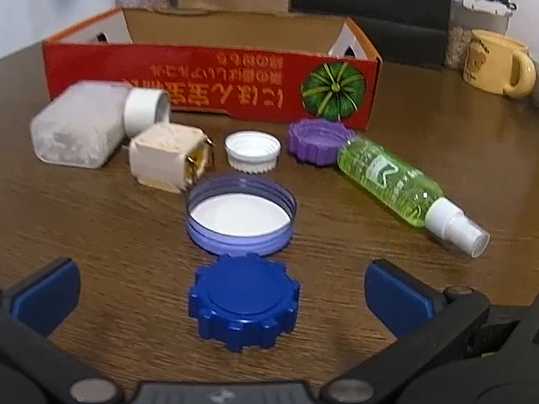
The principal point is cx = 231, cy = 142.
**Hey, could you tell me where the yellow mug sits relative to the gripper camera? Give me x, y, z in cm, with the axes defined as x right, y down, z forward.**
[39.5, -13.7, 53.3]

